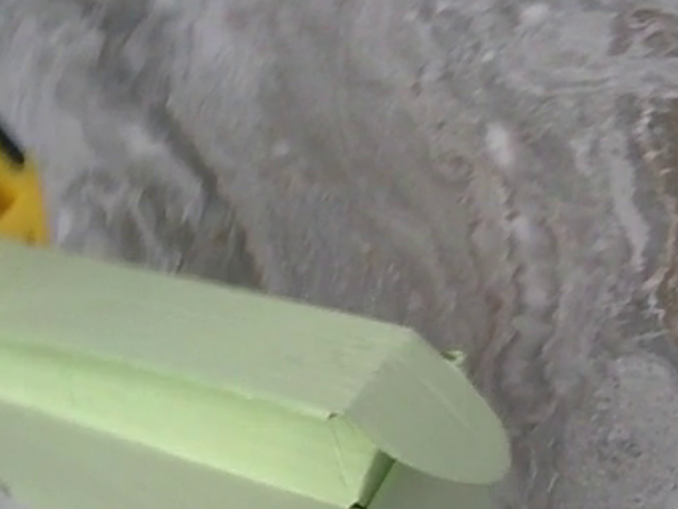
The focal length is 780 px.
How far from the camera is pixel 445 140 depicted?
402 mm

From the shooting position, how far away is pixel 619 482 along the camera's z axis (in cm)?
27.1

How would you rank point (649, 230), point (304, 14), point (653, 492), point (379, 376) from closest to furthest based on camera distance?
1. point (379, 376)
2. point (653, 492)
3. point (649, 230)
4. point (304, 14)

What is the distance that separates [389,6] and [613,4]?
13.2cm

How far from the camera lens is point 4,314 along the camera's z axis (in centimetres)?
17.3

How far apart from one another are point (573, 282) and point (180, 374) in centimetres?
22.6

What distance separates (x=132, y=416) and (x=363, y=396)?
52 millimetres

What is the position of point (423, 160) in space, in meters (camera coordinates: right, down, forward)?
(0.043, -0.047, 0.396)

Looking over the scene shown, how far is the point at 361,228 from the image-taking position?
1.227ft

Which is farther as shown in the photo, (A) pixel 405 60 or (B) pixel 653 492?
(A) pixel 405 60

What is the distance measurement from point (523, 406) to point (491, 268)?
0.232ft

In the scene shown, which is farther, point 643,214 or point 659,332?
point 643,214

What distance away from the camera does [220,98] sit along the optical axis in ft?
1.500

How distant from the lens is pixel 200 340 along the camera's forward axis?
0.156m

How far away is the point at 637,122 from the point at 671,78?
0.130 ft

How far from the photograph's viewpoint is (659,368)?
29.7 centimetres

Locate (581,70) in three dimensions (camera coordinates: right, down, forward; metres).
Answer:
(0.131, -0.098, 0.419)

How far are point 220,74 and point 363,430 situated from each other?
37.2cm

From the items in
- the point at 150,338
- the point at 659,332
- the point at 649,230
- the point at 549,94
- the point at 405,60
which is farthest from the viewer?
the point at 405,60

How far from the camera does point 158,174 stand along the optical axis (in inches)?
16.73

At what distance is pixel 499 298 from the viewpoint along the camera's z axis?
0.333m

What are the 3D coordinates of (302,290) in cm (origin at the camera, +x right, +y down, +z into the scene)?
(-1.6, 1.7, 35.7)
